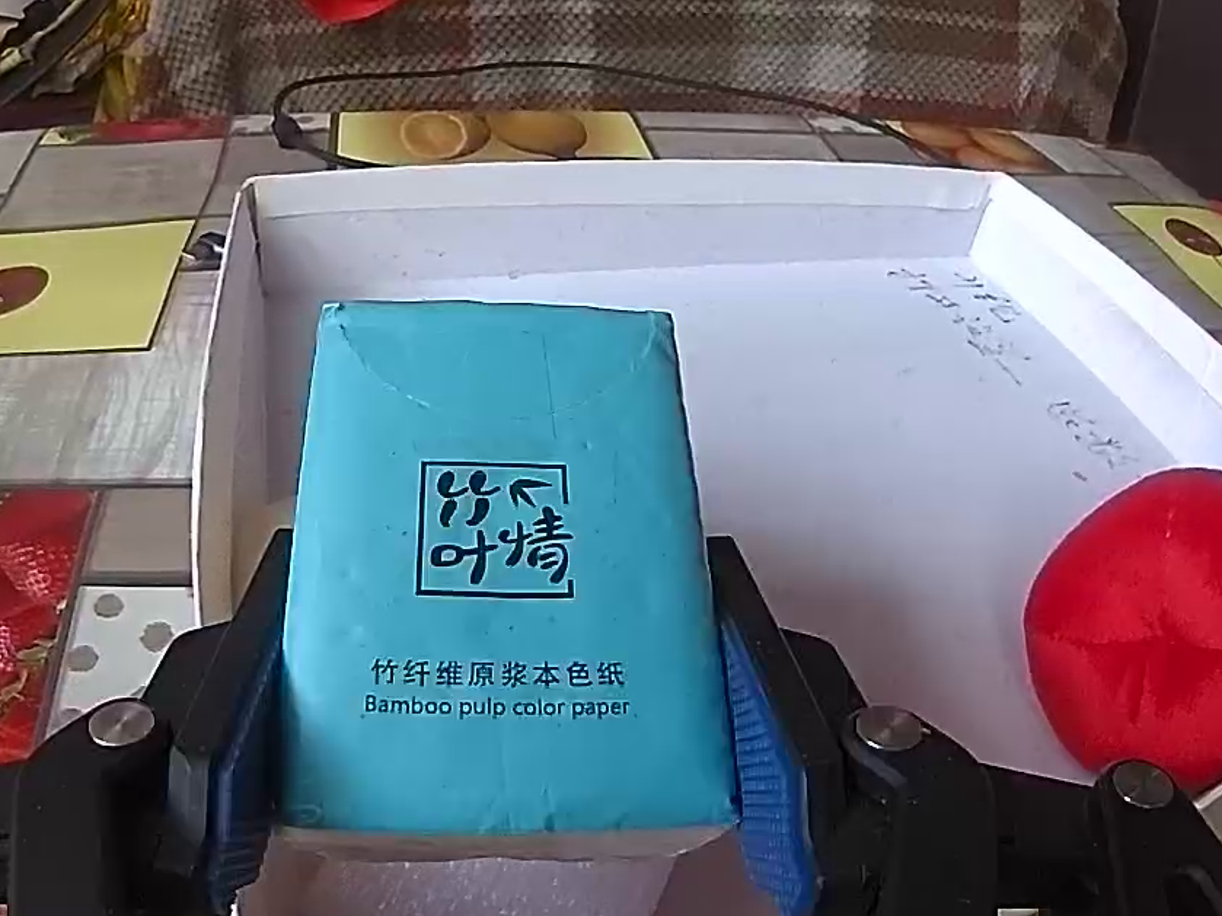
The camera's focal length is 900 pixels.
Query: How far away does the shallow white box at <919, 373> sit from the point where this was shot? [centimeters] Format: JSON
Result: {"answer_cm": 27.2}
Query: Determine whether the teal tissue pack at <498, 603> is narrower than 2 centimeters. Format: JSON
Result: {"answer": false}
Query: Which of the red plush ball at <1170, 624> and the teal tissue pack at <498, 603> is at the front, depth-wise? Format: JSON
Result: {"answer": "teal tissue pack"}
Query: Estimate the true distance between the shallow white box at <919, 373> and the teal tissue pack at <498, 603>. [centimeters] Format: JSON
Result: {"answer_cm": 22.7}
